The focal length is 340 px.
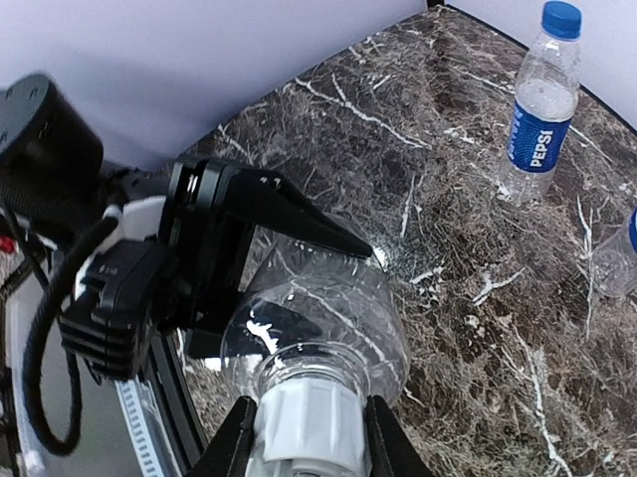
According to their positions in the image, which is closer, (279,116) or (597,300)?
(597,300)

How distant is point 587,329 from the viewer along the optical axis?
0.863 feet

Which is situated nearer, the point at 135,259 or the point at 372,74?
the point at 135,259

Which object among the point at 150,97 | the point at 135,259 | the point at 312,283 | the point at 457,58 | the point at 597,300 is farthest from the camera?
the point at 150,97

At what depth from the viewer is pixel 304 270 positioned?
0.147 meters

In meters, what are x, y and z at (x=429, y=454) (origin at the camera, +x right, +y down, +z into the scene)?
(0.117, 0.210, 0.273)

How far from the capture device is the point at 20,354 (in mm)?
528

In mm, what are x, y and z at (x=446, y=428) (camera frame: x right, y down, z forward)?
(134, 185, 279)

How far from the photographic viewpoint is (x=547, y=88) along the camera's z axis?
20.0 centimetres

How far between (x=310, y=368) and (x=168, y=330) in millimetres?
113

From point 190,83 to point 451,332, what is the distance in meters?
0.548

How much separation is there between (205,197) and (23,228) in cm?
14.8

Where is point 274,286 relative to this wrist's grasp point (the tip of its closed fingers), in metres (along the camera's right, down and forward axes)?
(-0.015, -0.033, 0.045)

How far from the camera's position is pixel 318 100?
0.518m

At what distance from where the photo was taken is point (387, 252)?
1.234ft

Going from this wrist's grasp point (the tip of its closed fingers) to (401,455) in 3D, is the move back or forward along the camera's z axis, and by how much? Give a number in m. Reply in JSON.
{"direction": "back", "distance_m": 0.032}

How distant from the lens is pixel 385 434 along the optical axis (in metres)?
0.071

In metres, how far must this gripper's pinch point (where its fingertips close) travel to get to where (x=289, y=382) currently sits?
0.017

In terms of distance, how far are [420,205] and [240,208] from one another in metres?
0.288

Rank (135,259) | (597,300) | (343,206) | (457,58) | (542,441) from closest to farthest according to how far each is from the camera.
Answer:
(135,259) → (542,441) → (597,300) → (343,206) → (457,58)

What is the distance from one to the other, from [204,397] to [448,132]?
1.512 ft

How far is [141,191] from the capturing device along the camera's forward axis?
168mm

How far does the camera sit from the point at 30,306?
22.75 inches

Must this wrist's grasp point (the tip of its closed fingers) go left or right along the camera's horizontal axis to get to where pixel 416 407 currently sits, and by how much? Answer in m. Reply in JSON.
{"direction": "right", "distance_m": 0.106}

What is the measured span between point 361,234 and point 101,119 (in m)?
0.475

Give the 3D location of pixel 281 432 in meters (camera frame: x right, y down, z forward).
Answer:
(-0.007, 0.045, 0.071)
